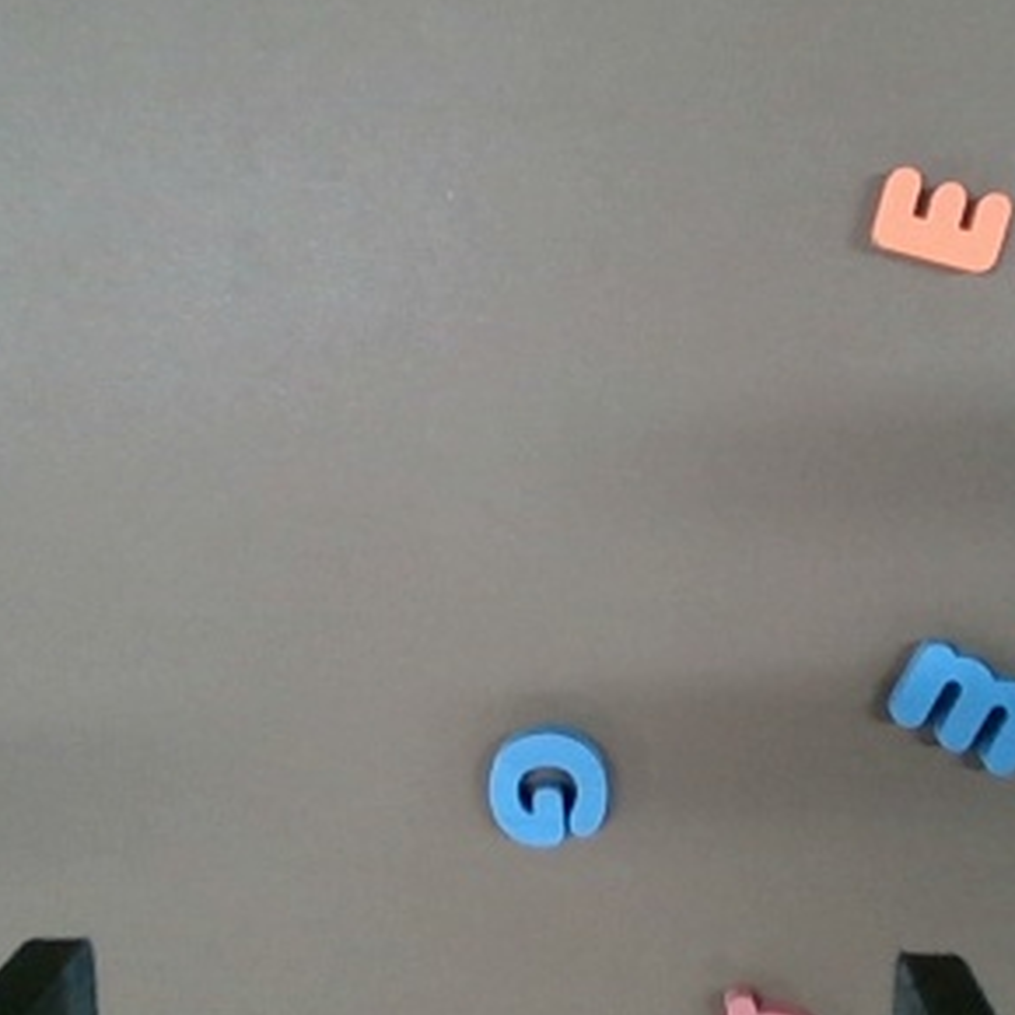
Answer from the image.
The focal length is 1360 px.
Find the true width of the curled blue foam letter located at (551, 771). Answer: 0.031 meters
